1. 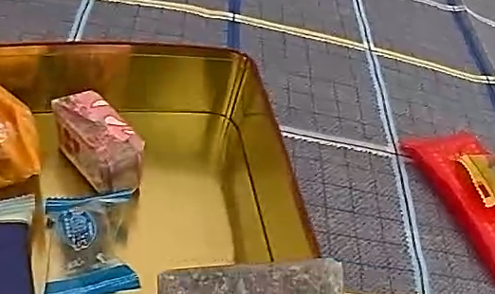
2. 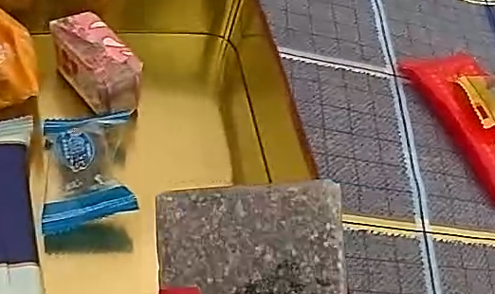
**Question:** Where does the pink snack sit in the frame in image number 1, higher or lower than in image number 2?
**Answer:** Lower.

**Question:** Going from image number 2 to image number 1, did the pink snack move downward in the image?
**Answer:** Yes.

